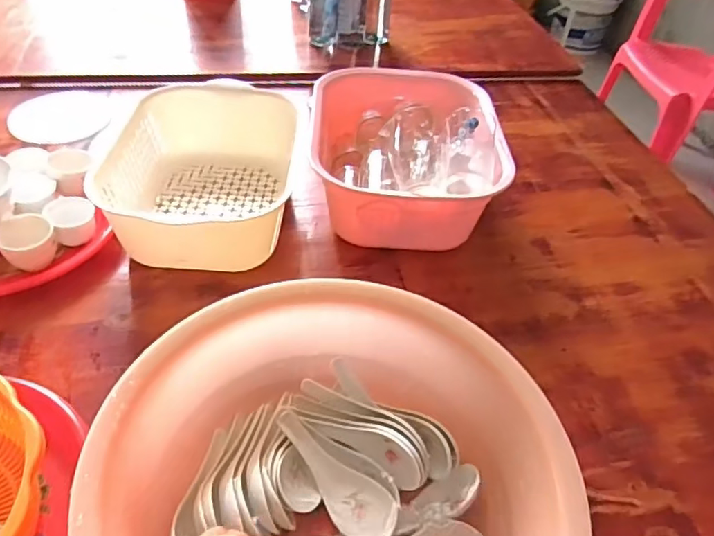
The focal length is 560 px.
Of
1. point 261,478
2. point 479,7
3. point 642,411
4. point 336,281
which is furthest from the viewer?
point 479,7

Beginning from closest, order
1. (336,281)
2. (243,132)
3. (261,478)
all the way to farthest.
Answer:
(261,478) < (336,281) < (243,132)

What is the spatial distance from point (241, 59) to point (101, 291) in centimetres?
64.2

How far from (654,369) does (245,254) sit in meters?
0.451

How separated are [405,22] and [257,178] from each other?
62.1 cm

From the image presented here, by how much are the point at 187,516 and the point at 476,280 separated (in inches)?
16.16

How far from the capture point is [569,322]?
0.621 meters

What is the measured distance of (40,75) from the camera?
922 mm

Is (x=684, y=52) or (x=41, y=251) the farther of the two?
(x=684, y=52)

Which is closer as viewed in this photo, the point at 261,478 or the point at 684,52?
the point at 261,478

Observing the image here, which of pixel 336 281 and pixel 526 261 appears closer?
pixel 336 281

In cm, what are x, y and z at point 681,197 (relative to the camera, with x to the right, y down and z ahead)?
(45.8, -9.9, 80.4)

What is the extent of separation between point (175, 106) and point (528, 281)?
50.6cm

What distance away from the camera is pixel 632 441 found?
52.4 cm

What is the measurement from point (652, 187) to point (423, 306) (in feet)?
1.773

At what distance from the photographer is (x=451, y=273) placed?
2.210ft

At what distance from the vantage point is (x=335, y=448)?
462 mm

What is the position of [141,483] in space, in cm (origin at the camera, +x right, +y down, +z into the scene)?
(-15.7, 15.6, 40.0)

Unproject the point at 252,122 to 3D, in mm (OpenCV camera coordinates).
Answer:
(-144, -200, 764)

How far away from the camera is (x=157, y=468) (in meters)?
0.423

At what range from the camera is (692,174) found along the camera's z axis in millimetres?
1720

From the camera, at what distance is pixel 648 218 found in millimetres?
768

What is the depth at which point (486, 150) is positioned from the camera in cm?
66.0
